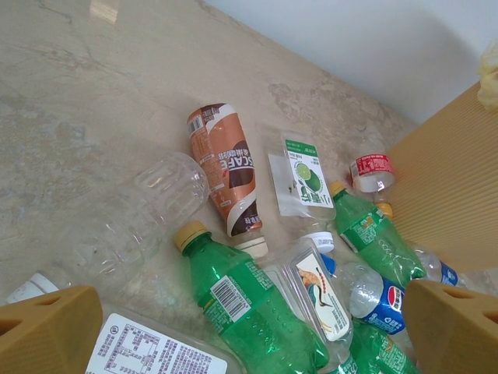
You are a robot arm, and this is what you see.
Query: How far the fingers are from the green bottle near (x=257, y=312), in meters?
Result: About 0.147 m straight-line.
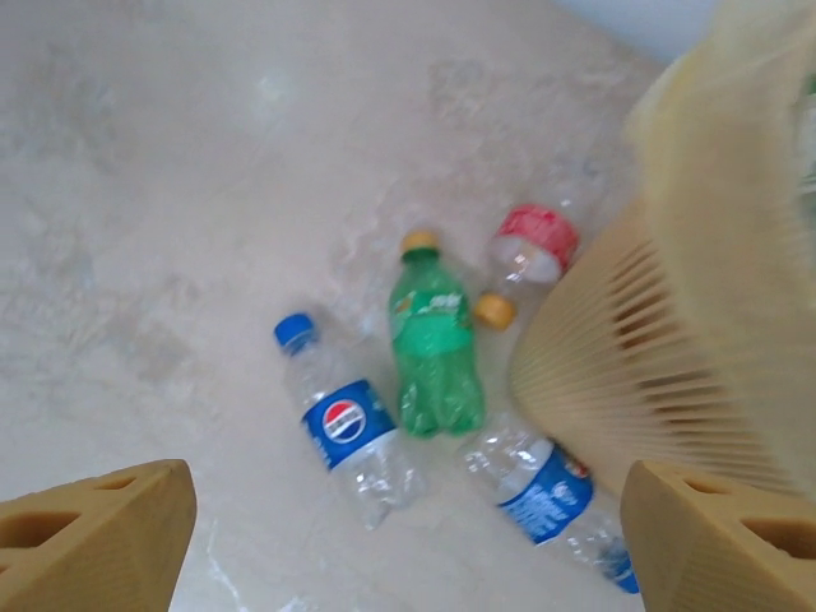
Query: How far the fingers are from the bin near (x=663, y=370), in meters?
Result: About 0.134 m straight-line.
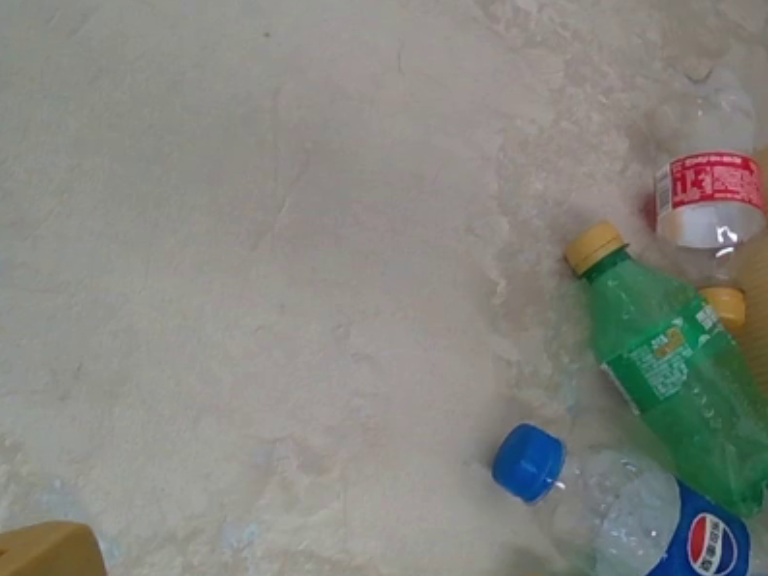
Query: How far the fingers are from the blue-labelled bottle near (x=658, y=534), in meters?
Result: About 0.248 m straight-line.
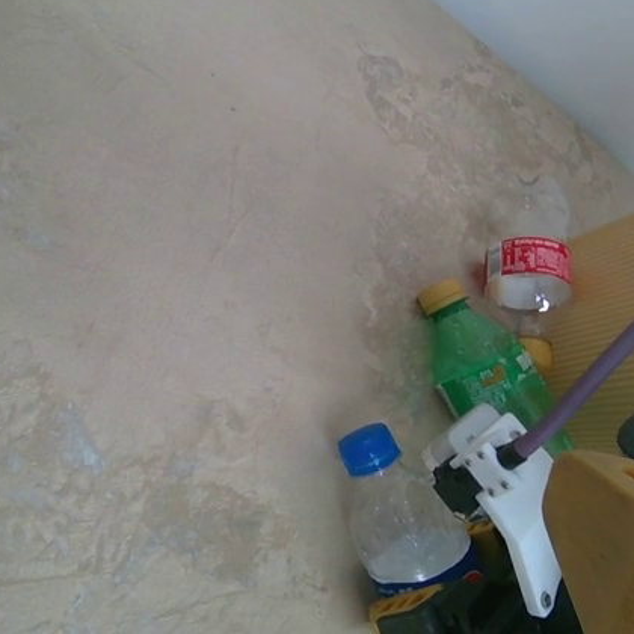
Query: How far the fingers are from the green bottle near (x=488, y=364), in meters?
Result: About 0.325 m straight-line.
